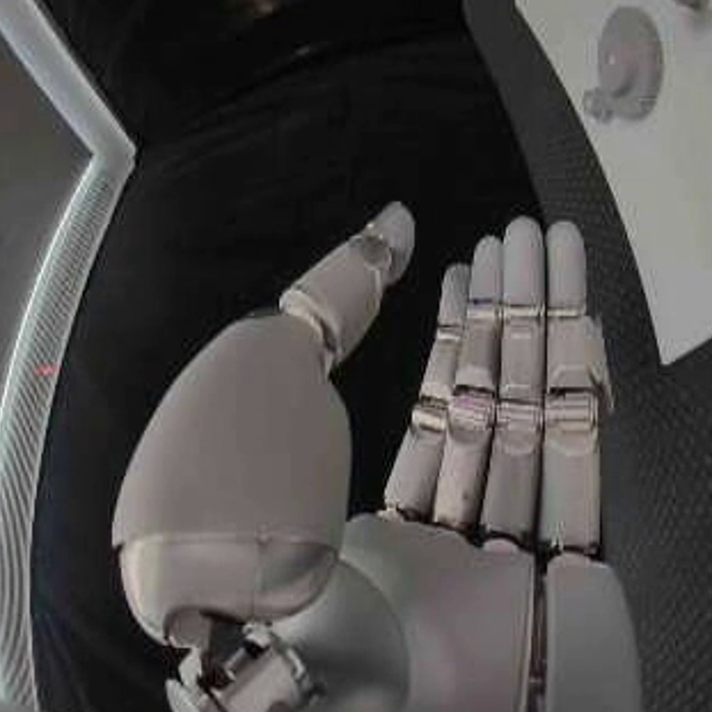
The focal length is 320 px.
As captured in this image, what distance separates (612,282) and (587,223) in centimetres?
5.5

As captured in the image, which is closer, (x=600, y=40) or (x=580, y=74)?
(x=600, y=40)

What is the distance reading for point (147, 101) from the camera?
4.003 feet

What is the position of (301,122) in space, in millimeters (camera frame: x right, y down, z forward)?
(-213, -701, 1037)

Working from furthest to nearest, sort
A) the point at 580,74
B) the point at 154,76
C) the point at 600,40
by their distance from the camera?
the point at 154,76, the point at 580,74, the point at 600,40

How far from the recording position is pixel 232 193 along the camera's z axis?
1.052m

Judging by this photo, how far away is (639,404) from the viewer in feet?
0.551

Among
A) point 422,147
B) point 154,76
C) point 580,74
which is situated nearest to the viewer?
point 580,74

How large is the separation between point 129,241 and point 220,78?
760 millimetres

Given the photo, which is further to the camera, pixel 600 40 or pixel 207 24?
pixel 207 24

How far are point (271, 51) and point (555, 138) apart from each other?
136.0 centimetres

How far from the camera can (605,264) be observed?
0.198 meters

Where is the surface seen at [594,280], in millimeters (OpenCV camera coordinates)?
(207, -51, 220)

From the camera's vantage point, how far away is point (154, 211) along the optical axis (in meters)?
1.219

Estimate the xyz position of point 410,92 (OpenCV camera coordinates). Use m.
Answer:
(0.183, -0.720, 0.906)

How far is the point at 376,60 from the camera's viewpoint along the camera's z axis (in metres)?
1.015

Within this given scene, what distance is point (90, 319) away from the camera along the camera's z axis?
1.173 metres

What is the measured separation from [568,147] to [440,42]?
1106mm

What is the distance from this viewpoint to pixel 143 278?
3.605 ft

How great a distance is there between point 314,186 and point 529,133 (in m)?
0.733

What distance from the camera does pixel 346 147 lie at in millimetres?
918

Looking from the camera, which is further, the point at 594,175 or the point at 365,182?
the point at 365,182

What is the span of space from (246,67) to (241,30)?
0.524 ft
